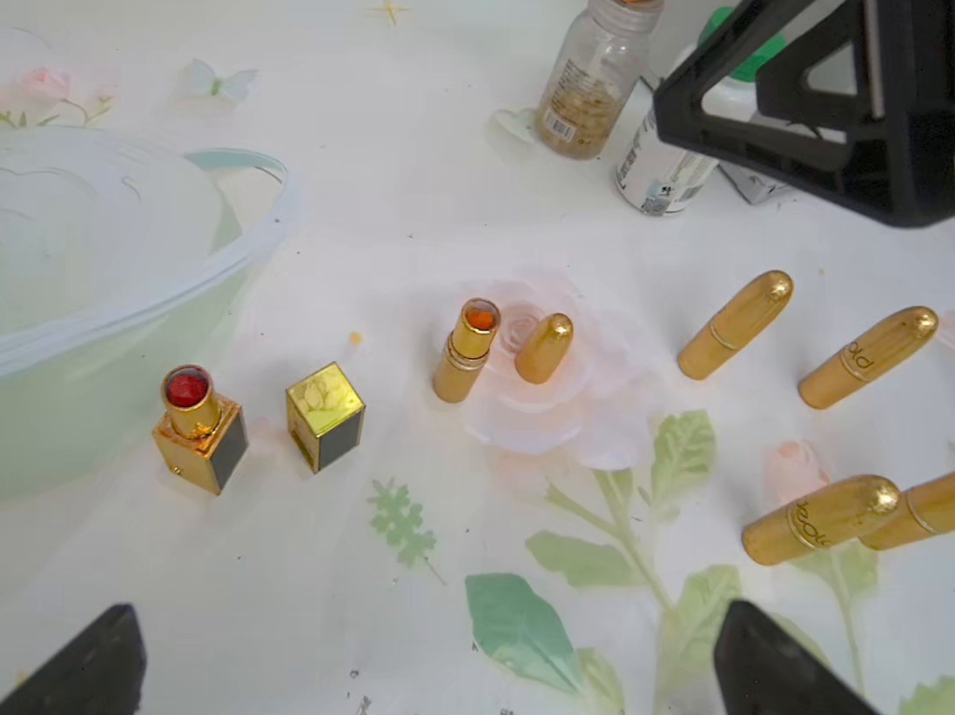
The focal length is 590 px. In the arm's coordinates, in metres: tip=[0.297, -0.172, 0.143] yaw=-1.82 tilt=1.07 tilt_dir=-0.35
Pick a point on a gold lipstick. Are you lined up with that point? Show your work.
Gold lipstick: at (899, 335)
Going straight down, the gripper lands at: (370, 688)
Gap right in the picture ≈ 0.231 m
Gap up in the picture ≈ 0.127 m
Picture right, in the arm's axes = (cos(yaw), sin(yaw)) = (cos(-1.82), sin(-1.82)) = (-0.247, -0.969)
Picture up, in the arm's axes = (-sin(yaw), cos(yaw)) = (0.969, -0.247)
Move = gap right × picture right + gap up × picture up = 0.231 × (-0.247, -0.969) + 0.127 × (0.969, -0.247) = (0.066, -0.255) m
New position = tip + move = (0.297, -0.172) + (0.066, -0.255) = (0.363, -0.427) m
Distance to move = √(0.066² + (-0.255)²) = 0.263 m
Lined up (within 0.02 m)? 0.263 ≥ 0.02, so no
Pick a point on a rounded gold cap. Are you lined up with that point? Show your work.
Rounded gold cap: at (539, 357)
Going straight down, the gripper lands at: (370, 688)
Gap right in the picture ≈ 0.072 m
Gap up in the picture ≈ 0.127 m
Picture right, in the arm's axes = (cos(yaw), sin(yaw)) = (cos(-1.82), sin(-1.82)) = (-0.247, -0.969)
Picture up, in the arm's axes = (-sin(yaw), cos(yaw)) = (0.969, -0.247)
Move = gap right × picture right + gap up × picture up = 0.072 × (-0.247, -0.969) + 0.127 × (0.969, -0.247) = (0.105, -0.101) m
New position = tip + move = (0.297, -0.172) + (0.105, -0.101) = (0.402, -0.273) m
Distance to move = √(0.105² + (-0.101)²) = 0.146 m
Lined up (within 0.02 m)? 0.146 ≥ 0.02, so no
